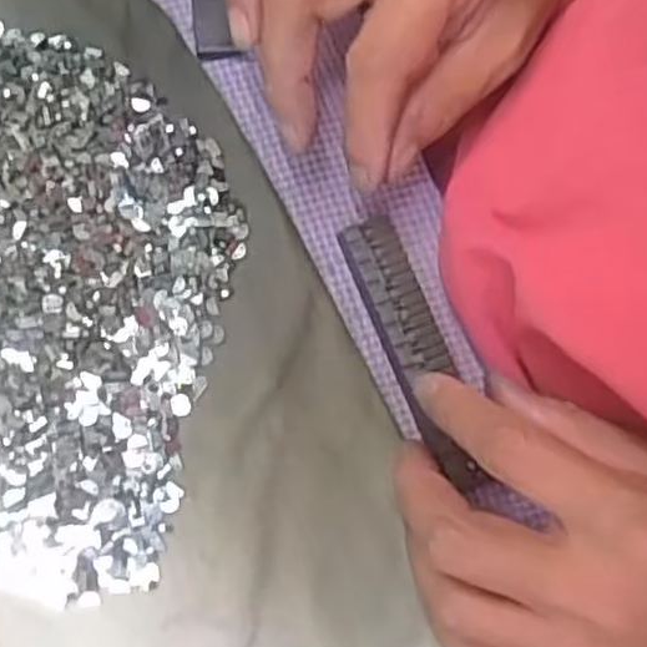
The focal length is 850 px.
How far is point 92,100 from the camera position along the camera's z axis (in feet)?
0.972

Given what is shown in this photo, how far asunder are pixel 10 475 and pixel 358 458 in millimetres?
116

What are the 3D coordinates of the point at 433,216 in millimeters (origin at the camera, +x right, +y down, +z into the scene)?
(39, -39, 327)

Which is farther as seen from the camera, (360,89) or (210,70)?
(210,70)

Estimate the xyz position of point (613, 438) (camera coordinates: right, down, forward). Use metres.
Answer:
(0.086, 0.035, 0.278)

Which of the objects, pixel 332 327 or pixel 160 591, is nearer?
pixel 160 591

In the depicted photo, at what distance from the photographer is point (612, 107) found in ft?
0.872

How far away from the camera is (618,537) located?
238mm

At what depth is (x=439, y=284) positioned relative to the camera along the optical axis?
0.321 m

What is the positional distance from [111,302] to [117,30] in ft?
0.346

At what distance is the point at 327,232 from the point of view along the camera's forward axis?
31.7 centimetres

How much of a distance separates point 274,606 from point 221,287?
0.109 meters

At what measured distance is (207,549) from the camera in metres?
0.275

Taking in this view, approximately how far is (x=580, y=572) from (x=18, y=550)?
16.5 cm

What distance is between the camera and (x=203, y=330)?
11.52 inches

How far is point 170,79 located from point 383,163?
91 millimetres

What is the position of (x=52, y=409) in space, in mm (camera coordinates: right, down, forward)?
(-88, 28, 268)

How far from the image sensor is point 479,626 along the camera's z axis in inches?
9.81

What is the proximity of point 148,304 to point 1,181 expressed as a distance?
0.215ft

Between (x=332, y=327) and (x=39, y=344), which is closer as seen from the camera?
(x=39, y=344)

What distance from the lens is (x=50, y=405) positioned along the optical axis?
0.878ft
